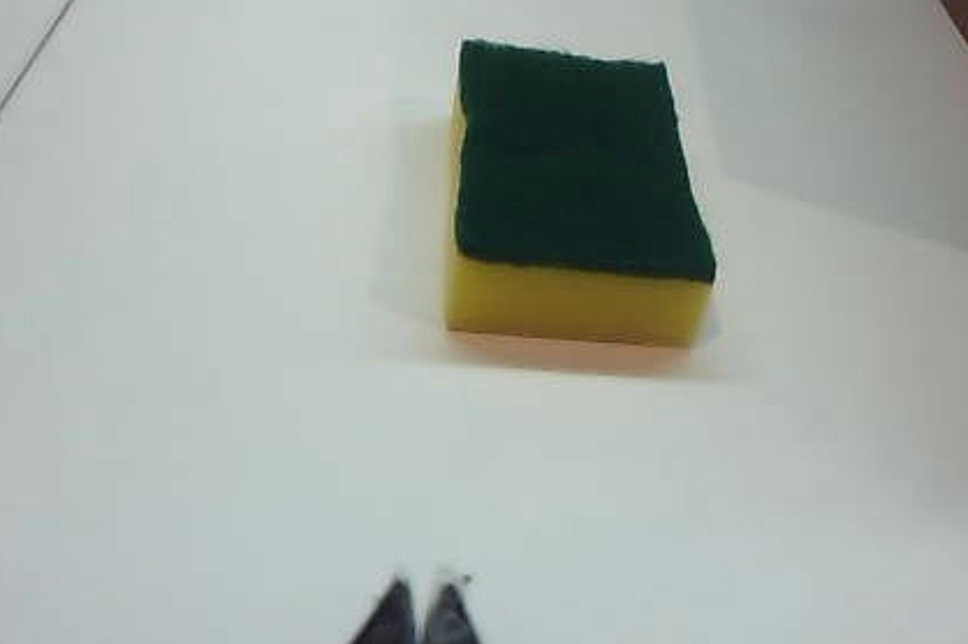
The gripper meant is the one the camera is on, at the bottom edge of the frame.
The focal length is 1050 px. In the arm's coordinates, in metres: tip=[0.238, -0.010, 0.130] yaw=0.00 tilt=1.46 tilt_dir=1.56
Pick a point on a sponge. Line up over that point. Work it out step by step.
Sponge: pixel (580, 230)
Where the gripper would land: below the picture
Error right in the picture ≈ 0.030 m
Error up in the picture ≈ 0.169 m
Picture right, in the arm's axes = (cos(yaw), sin(yaw)) = (cos(0.00), sin(0.00)) = (1.000, 0.000)
Picture up, in the arm's axes = (-sin(yaw), cos(yaw)) = (0.000, 1.000)
Move = error right × picture right + error up × picture up = 0.030 × (1.000, 0.000) + 0.169 × (0.000, 1.000) = (0.030, 0.169) m
New position = tip + move = (0.238, -0.010) + (0.030, 0.169) = (0.268, 0.159) m
Length of the move = √(0.030² + 0.169²) = 0.172 m
Already lined up (within 0.02 m)? 0.172 ≥ 0.02, so no
